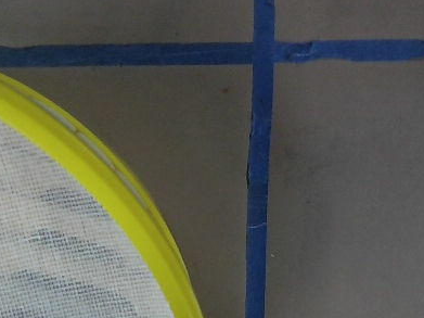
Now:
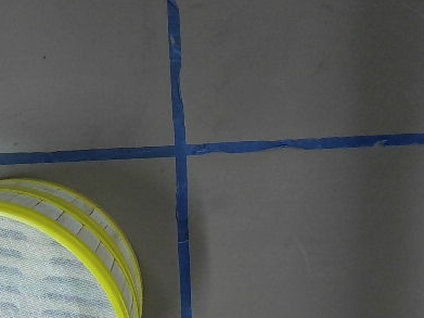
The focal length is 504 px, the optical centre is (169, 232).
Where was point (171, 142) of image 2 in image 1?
[248, 36]
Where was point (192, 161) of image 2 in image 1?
[284, 73]
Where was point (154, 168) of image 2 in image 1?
[212, 85]
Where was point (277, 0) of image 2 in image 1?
out of view
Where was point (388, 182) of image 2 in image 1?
out of view
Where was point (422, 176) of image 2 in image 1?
out of view
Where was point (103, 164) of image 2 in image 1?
[119, 73]
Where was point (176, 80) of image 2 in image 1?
out of view
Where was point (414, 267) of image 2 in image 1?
out of view
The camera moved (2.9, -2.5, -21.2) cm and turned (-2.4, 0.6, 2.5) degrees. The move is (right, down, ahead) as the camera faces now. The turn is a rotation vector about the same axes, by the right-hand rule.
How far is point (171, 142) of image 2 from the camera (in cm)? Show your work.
In image 1: (248, 36)
Lens distortion: small
With the camera's turn undone = (248, 36) rotated by (2.4, -0.6, -2.5) degrees = (235, 8)
Shift in y = 8 - 142 = -134 px
Pixels from centre = 8 - 232 = -224 px
Depth = (focal length · move down - pixels from centre · move ahead) / shift = (504 · (-2.5) - (-224) · (-21.2)) / (-134) = (-1260 - 4748.8) / (-134) = -6008.8 / (-134) = 44.8 cm
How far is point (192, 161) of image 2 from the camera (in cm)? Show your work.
In image 1: (284, 73)
Lens distortion: small
With the camera's turn undone = (284, 73) rotated by (2.4, -0.6, -2.5) degrees = (272, 45)
Shift in y = 45 - 161 = -116 px
Pixels from centre = 45 - 232 = -187 px
Depth = (focal length · move down - pixels from centre · move ahead) / shift = (504 · (-2.5) - (-187) · (-21.2)) / (-116) = (-1260 - 3964.4) / (-116) = -5224.4 / (-116) = 45.0 cm
